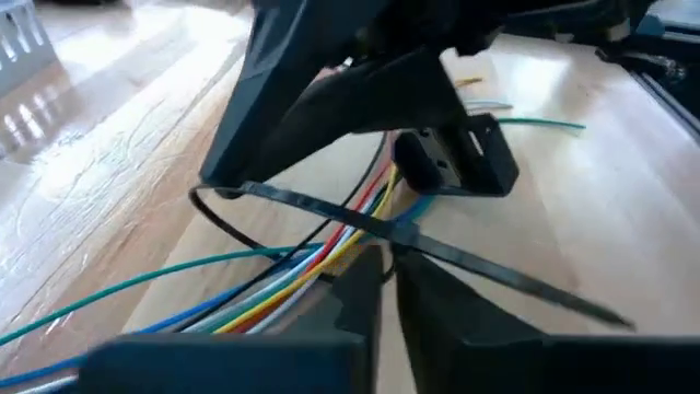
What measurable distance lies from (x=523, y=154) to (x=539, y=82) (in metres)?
0.128

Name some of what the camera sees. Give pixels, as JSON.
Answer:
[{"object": "cables", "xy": [273, 273]}, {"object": "black zip tie", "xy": [327, 213]}]

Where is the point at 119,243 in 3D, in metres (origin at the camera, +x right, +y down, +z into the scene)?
(-0.103, 0.019, 0.154)

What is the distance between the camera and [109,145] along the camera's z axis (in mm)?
201

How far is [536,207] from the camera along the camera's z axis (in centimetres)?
19.8

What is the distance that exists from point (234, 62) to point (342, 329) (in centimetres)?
28.5

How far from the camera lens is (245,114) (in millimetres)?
100

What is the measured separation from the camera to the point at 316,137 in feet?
0.371

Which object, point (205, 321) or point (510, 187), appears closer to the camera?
point (205, 321)

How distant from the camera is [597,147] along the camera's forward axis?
0.249 meters

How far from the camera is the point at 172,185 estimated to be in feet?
0.601

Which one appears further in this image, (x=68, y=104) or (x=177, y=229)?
(x=68, y=104)

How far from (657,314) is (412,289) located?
5.72 inches

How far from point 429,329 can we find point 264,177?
2.55 inches

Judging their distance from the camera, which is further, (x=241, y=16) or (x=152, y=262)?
(x=241, y=16)

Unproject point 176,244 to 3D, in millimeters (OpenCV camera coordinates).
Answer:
(-78, 20, 157)

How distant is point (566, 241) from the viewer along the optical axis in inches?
7.13

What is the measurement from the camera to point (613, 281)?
6.48 inches
